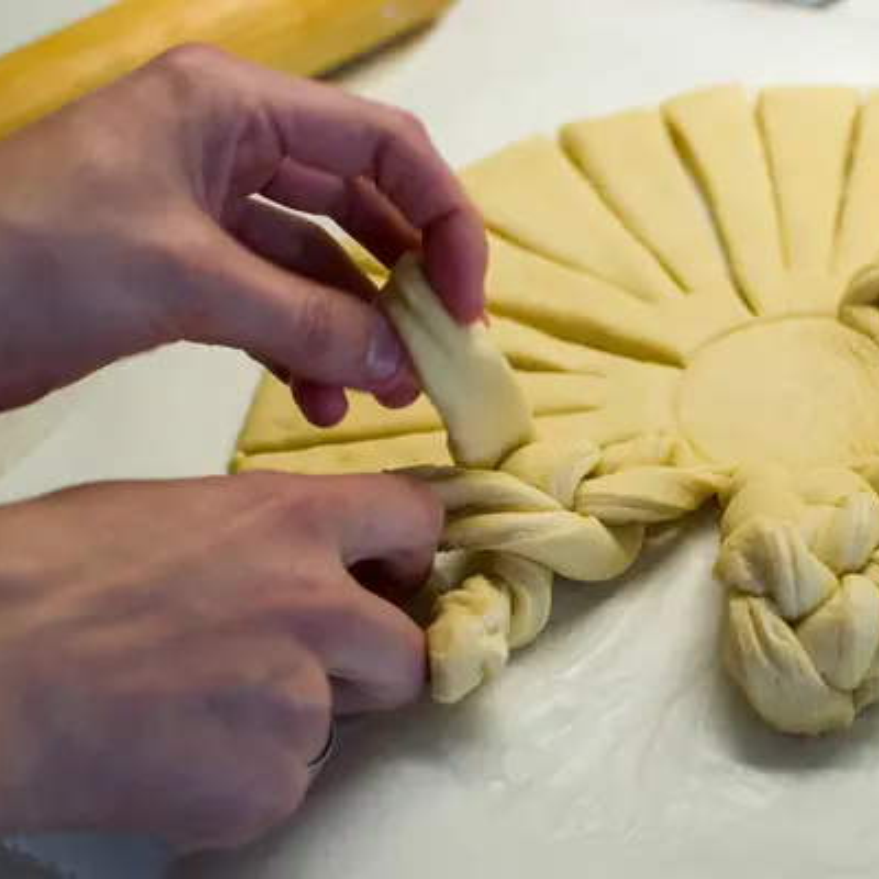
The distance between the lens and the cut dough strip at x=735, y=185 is 71.2 cm.
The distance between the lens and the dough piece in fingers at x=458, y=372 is 58.0 cm.
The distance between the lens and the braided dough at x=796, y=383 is 65.7 cm.
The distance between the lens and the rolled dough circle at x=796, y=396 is 65.4 cm.
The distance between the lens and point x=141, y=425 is 68.7 cm.
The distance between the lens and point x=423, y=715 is 59.3 cm.
